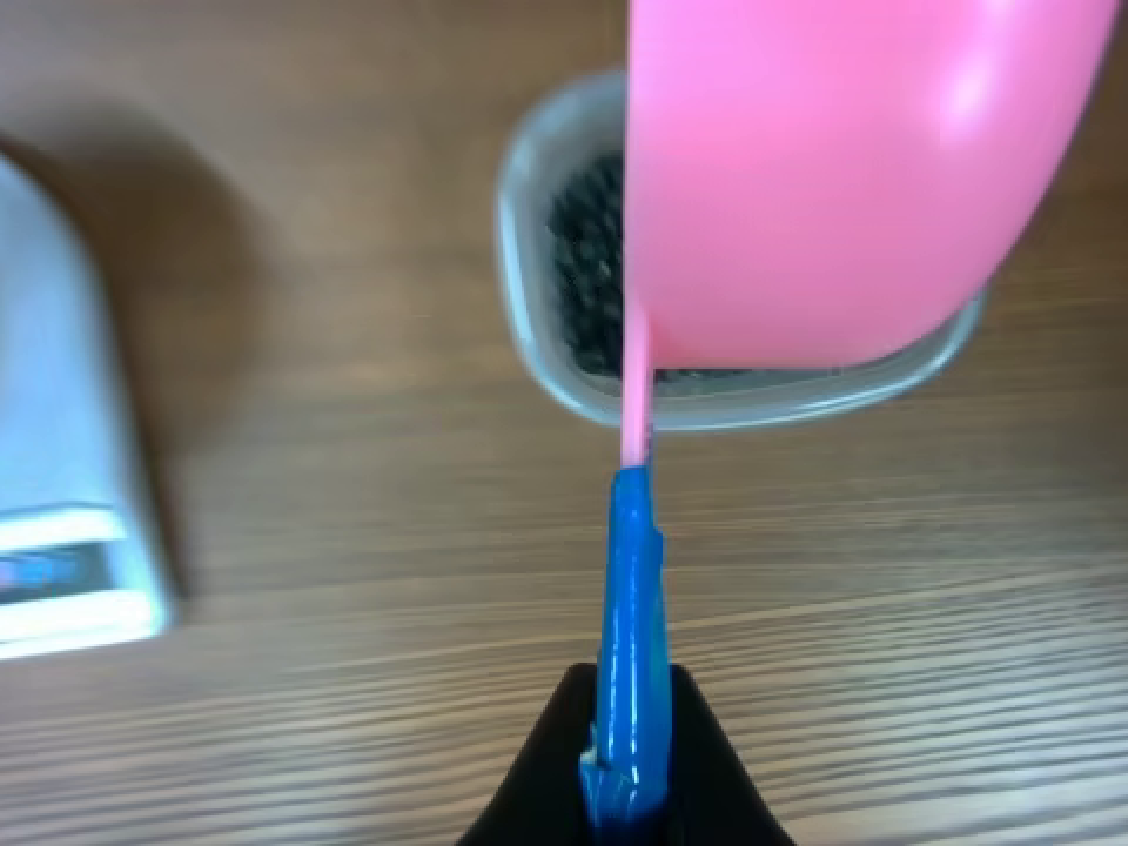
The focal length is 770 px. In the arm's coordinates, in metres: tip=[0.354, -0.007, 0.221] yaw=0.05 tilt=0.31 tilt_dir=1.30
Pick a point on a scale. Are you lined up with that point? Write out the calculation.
Scale: at (24, 553)
Where the gripper would land: (579, 429)
Gap right in the picture ≈ -0.223 m
Gap up in the picture ≈ -0.047 m
Picture right, in the arm's axes = (cos(yaw), sin(yaw)) = (cos(0.05), sin(0.05)) = (0.999, 0.050)
Picture up, in the arm's axes = (-sin(yaw), cos(yaw)) = (-0.050, 0.999)
Move = gap right × picture right + gap up × picture up = -0.223 × (0.999, 0.050) + (-0.047) × (-0.050, 0.999) = (-0.220, -0.058) m
Goal = tip + move = (0.354, -0.007) + (-0.220, -0.058) = (0.134, -0.065) m
Length of the move = √((-0.220)² + (-0.058)²) = 0.228 m
Lined up (within 0.02 m)? 0.228 ≥ 0.02, so no
